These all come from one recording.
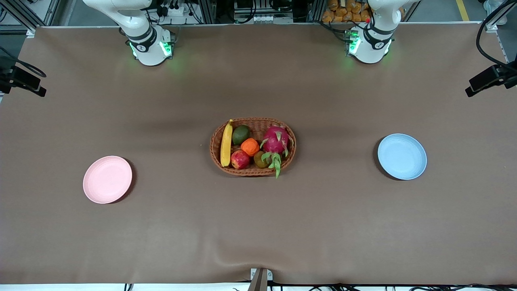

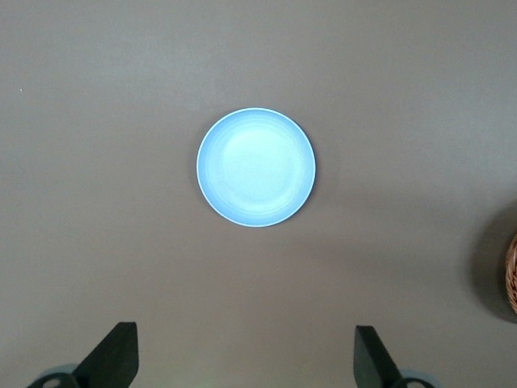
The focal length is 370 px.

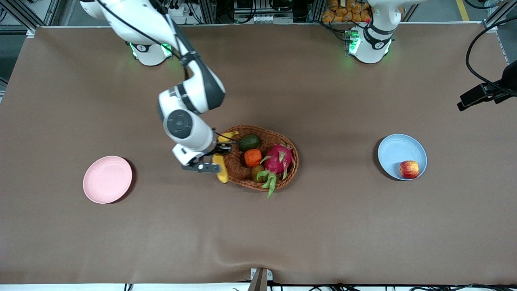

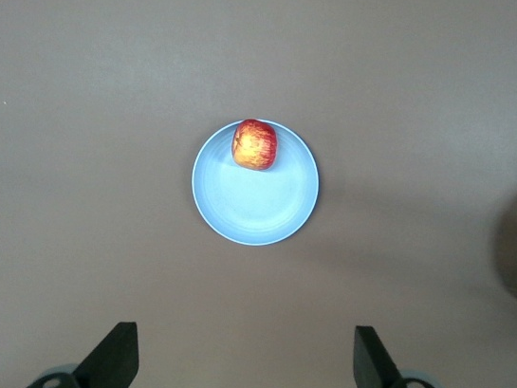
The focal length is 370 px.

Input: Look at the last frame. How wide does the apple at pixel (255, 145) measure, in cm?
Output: Roughly 6.4cm.
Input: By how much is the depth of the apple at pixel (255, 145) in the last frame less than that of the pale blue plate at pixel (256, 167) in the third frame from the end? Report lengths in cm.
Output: 10.6cm.
